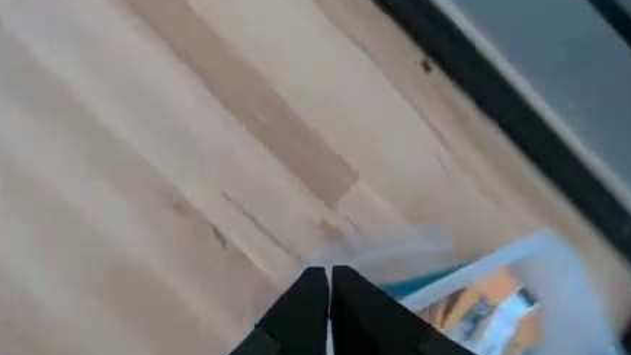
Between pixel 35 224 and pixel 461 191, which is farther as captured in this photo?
pixel 461 191

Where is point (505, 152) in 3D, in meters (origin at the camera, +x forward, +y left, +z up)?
(0.332, -0.129, 0.017)

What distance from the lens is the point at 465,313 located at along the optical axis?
0.271 meters

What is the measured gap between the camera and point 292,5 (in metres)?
0.314

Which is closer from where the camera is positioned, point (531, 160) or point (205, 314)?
point (205, 314)

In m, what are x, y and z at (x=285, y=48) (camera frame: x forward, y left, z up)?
(0.308, 0.020, 0.082)

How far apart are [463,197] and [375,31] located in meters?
0.125

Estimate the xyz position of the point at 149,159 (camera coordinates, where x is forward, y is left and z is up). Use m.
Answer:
(0.275, 0.098, 0.011)

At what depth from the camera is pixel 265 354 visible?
0.208 feet

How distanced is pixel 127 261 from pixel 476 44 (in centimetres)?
26.8

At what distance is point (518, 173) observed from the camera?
331 millimetres

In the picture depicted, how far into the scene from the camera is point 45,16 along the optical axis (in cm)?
27.6

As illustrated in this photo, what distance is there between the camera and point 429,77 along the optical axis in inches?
12.95

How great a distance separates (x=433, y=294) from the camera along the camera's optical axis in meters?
0.266

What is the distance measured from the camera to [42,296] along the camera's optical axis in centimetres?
24.7

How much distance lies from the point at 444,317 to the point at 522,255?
79 millimetres

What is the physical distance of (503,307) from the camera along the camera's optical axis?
0.927 feet

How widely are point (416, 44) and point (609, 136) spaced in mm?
155

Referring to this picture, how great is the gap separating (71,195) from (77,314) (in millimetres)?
67

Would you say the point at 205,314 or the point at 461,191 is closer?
the point at 205,314

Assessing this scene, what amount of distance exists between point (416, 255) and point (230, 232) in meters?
0.119
